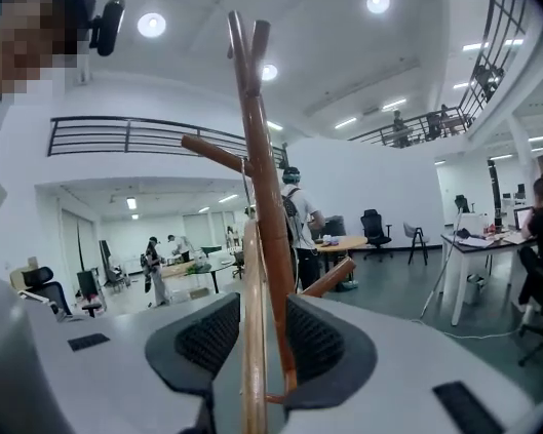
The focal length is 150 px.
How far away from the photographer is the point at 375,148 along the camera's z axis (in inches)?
152.08

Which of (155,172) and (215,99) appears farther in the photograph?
(215,99)

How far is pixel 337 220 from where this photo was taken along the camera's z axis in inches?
159.06

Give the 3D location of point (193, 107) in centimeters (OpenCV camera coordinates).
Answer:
(-215.1, -313.1, 352.5)

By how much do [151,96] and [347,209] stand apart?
242.94 inches

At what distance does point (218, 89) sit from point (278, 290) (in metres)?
5.840

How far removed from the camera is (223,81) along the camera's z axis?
148.51 inches

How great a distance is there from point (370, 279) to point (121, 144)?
18.320 feet

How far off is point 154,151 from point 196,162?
0.980m

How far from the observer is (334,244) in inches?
97.90

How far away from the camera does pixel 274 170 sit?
18.5 cm

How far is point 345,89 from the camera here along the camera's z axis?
16.269 feet

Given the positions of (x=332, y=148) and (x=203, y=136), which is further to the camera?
(x=332, y=148)

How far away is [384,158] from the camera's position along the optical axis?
12.237ft

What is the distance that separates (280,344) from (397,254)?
182.98 inches

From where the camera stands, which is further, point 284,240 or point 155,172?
point 155,172

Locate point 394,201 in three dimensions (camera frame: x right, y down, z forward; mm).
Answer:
(3303, -407, 3608)

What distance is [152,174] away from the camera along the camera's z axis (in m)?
2.531

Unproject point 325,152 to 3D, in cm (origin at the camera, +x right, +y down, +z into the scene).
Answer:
(177.7, -207.9, 471.5)

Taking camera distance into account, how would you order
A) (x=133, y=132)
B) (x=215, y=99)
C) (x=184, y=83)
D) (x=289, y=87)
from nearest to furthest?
(x=133, y=132) → (x=184, y=83) → (x=215, y=99) → (x=289, y=87)

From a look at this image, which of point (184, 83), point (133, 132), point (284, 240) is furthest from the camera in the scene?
point (184, 83)

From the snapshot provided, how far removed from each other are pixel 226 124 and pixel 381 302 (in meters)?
5.590

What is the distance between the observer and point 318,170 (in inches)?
191.25
